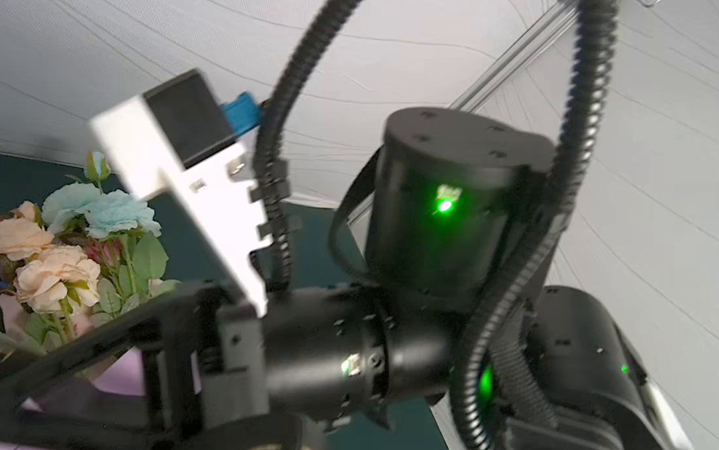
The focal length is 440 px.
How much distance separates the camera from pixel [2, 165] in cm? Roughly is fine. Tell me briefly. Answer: Maybe 49 cm.
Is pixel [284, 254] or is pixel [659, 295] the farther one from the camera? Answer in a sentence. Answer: Pixel [659, 295] lies farther out.
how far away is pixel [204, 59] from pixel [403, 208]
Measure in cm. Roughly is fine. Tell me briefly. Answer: Approximately 47 cm.
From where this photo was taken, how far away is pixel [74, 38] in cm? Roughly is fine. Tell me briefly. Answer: Close to 45 cm.
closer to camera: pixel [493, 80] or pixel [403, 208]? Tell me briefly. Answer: pixel [403, 208]
